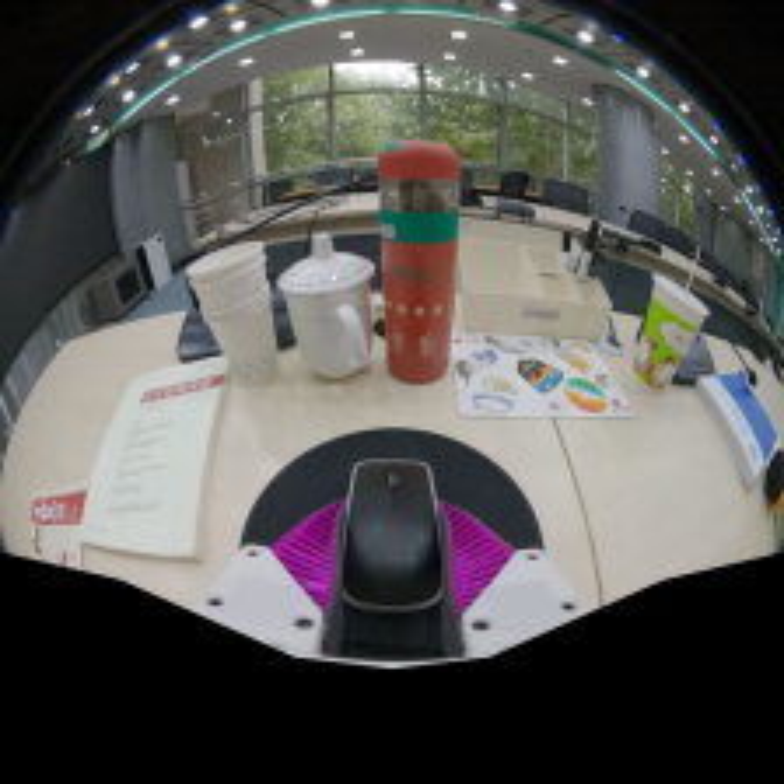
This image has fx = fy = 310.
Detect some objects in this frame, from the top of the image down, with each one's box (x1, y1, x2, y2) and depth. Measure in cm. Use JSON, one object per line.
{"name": "red bottle", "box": [378, 140, 462, 385], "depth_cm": 18.5}
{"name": "black office chair", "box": [500, 172, 528, 200], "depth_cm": 199.4}
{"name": "black office chair", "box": [542, 178, 588, 214], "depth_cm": 214.0}
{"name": "black office chair", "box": [262, 178, 294, 206], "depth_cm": 344.8}
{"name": "white lidded mug", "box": [280, 234, 374, 378], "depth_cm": 23.8}
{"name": "beige storage box", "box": [458, 238, 609, 340], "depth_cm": 38.0}
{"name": "white paper cup", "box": [189, 242, 266, 284], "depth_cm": 22.2}
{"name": "white paper cup", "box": [192, 256, 270, 312], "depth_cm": 24.1}
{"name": "white paper cup", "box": [203, 284, 273, 322], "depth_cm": 26.2}
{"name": "white paper cup", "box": [203, 298, 276, 385], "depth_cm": 27.7}
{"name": "sticker sheet", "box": [452, 329, 634, 420], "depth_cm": 31.3}

